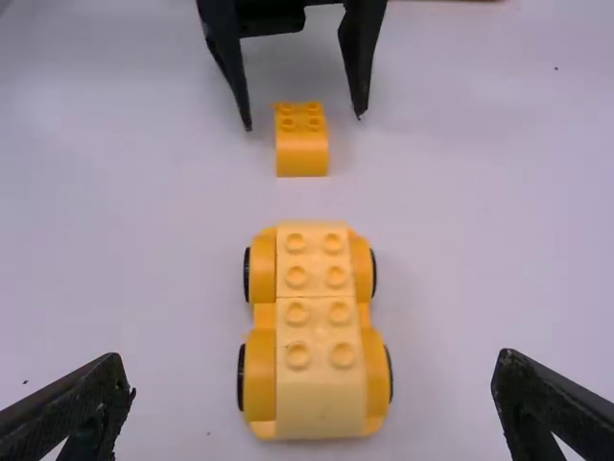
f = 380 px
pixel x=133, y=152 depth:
242 mm.
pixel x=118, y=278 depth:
191 mm.
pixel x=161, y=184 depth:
228 mm.
